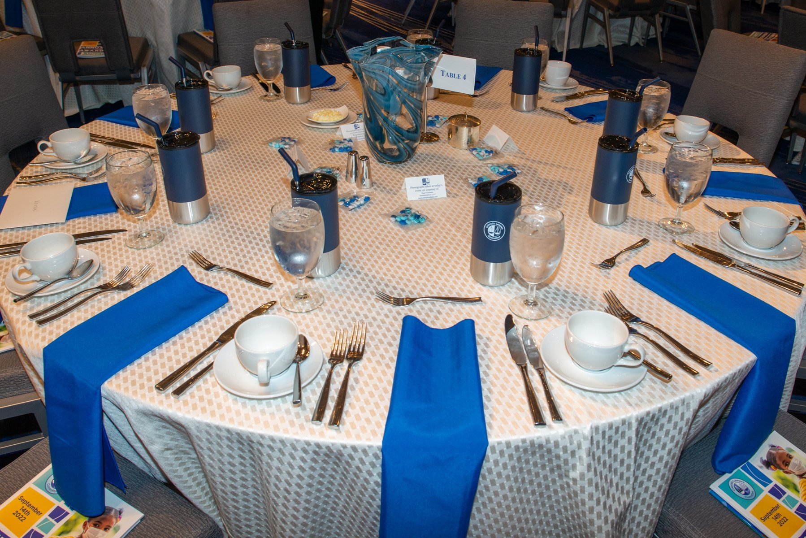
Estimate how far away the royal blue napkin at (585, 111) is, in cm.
190.4
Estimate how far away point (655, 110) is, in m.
1.604
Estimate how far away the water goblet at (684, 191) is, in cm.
124.9
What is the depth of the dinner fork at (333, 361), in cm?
96.9
